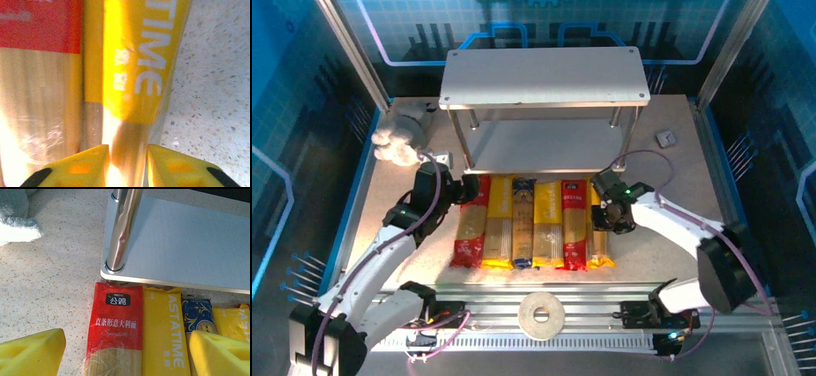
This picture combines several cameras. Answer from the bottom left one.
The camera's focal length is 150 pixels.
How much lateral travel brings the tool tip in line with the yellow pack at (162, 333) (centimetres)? 5.6 to the right
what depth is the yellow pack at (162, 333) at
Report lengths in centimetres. 24.1
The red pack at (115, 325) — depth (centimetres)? 23.1
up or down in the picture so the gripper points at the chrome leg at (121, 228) up
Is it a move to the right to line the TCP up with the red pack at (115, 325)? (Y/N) N
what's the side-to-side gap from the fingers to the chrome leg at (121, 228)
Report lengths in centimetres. 0.7 to the left
